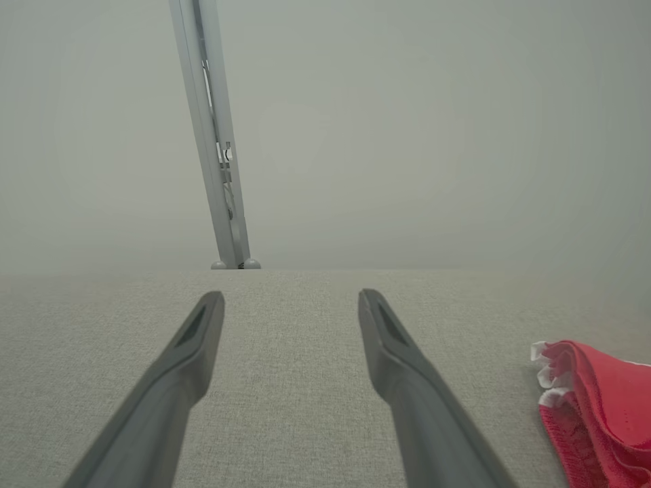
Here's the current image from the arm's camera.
- Can you tell how far the point at (179,392) is from the camera?
[a] 6.7 centimeters
[b] 9.7 centimeters
[c] 13.9 centimeters
[d] 4.7 centimeters
- [a] 6.7 centimeters
- Can you tell how far the point at (15,383) is from the camera?
[a] 55.7 centimeters
[b] 25.5 centimeters
[c] 5.3 centimeters
[d] 11.7 centimeters
- [b] 25.5 centimeters
- Can you tell how far the point at (608,190) is from the camera?
[a] 43.8 centimeters
[b] 149.7 centimeters
[c] 99.4 centimeters
[d] 66.0 centimeters
- [d] 66.0 centimeters
